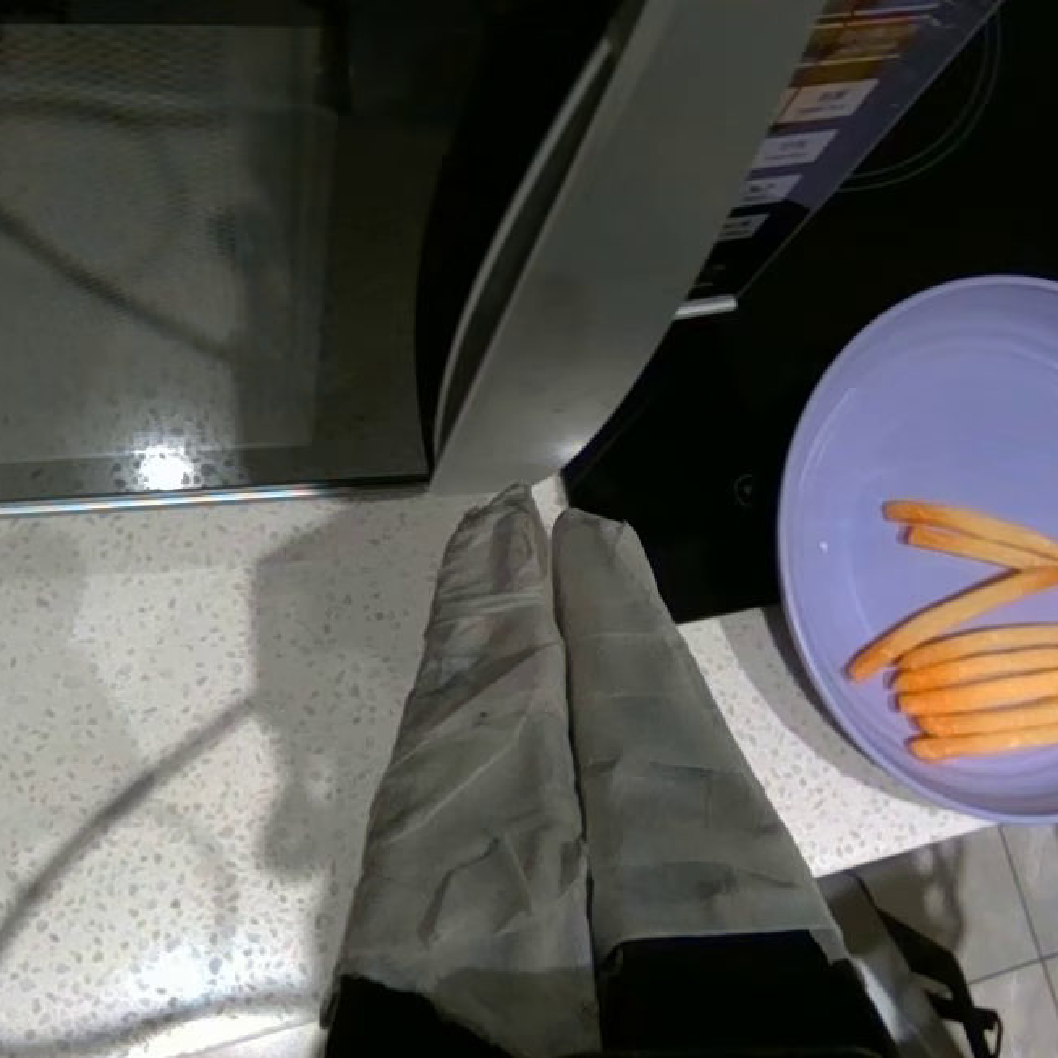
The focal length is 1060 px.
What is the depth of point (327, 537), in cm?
38.0
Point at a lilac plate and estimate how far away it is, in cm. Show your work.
Position in the image: (1005, 402)
Endpoints: (1018, 277), (1018, 821)
Span in pixels = 821 - 277 = 544 px
Actual span ≈ 20.0 cm
Distance from the camera = focal length * actual span / span in pixels = 1060 * 20.0 / 544 = 39.0 cm
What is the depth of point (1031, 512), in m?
0.41
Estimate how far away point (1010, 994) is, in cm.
125.2
